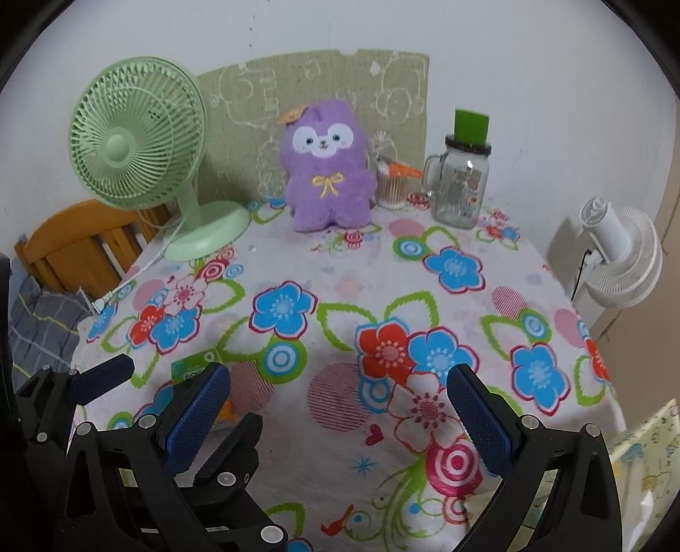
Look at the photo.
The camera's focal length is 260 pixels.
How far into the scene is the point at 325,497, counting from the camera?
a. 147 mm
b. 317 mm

a

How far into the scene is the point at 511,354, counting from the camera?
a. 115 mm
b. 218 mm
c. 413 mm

b

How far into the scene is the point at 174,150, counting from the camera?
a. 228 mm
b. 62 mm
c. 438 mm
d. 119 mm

a

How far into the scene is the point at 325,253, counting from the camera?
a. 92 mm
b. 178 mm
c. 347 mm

c

